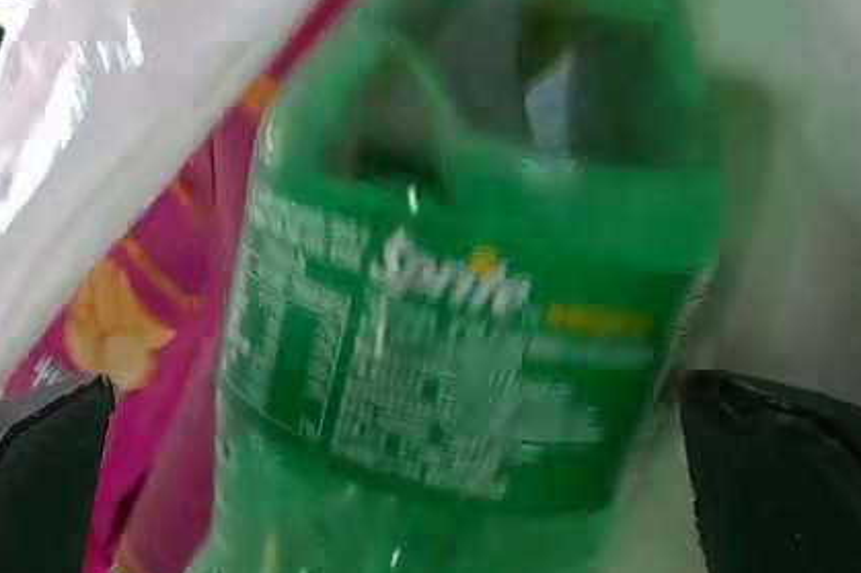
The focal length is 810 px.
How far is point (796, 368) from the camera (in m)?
0.10
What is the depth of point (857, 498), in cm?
6.9
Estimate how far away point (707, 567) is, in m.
0.09
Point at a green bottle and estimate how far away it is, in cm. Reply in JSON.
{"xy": [481, 228], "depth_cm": 7.8}
